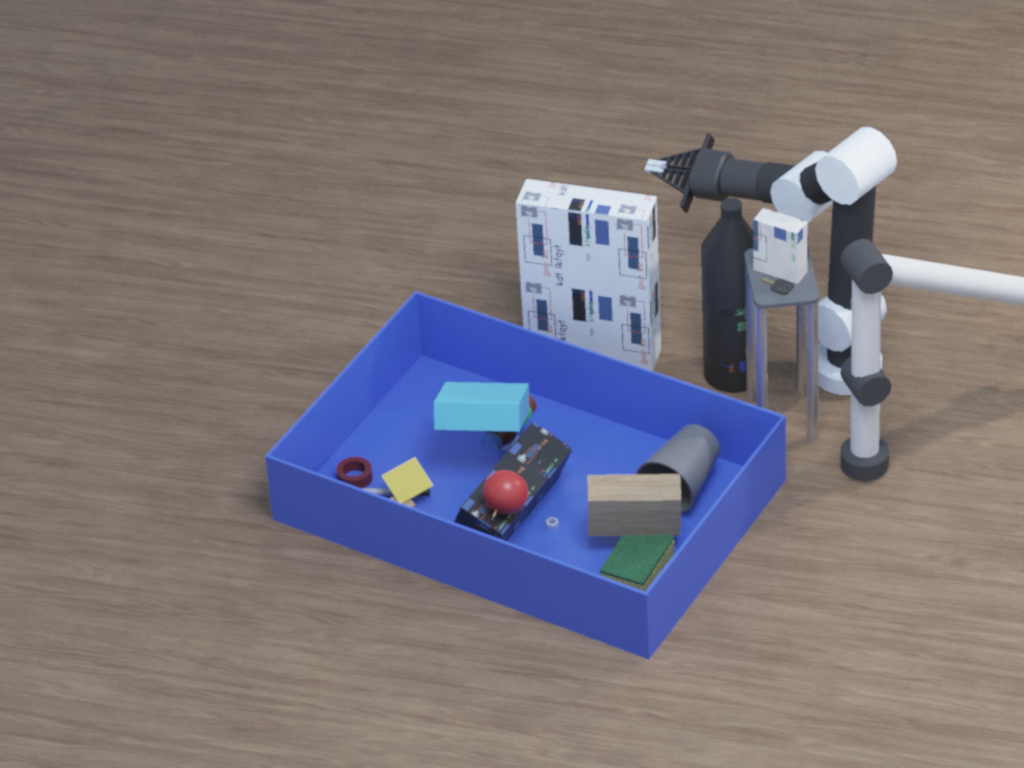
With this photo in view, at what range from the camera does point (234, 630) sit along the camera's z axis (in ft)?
17.399

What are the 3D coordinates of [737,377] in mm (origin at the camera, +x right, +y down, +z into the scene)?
(324, -9, 5603)

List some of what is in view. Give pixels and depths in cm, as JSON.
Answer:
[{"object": "box", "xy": [535, 469], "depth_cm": 540.5}]

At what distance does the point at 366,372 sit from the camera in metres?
5.574

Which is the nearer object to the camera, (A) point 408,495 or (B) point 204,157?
(A) point 408,495

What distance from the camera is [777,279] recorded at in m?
5.386

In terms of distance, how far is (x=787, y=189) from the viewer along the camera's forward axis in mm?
5546

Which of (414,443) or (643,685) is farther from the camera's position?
(414,443)

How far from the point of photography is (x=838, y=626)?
17.231 ft

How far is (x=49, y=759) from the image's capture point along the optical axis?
5.137 meters

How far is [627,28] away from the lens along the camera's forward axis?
6.310 m

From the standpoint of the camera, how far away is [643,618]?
5176 millimetres

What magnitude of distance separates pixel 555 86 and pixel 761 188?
2.319ft

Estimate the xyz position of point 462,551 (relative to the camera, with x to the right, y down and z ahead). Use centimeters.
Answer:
(-6.7, 22.7, 528.9)

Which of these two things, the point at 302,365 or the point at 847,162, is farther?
the point at 302,365

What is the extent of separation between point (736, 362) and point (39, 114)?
130.5cm

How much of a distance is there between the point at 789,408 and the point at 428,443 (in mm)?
519

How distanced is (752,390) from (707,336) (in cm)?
10.2
